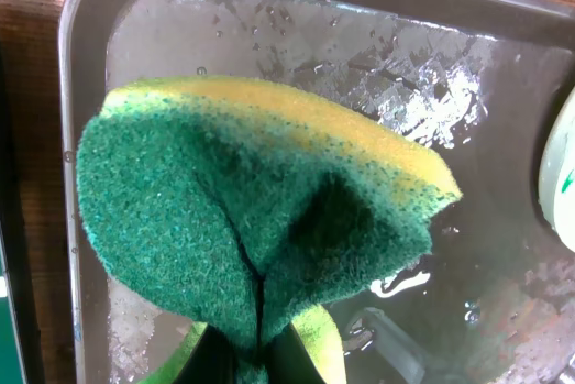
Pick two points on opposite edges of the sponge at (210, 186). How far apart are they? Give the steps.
Actual size: about 6.5 cm
Endpoints: (86, 126), (391, 274)
Size in pixels = sqrt((391 - 86)^2 + (274 - 126)^2) = 339 px
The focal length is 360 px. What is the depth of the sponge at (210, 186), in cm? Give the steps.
Distance = focal length * actual size / size in pixels = 360 * 6.5 / 339 = 6.9 cm
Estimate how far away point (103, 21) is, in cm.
12.7
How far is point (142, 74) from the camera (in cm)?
13.9
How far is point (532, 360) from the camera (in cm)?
29.4
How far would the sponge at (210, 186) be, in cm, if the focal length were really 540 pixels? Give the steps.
Distance = focal length * actual size / size in pixels = 540 * 6.5 / 339 = 10.4 cm
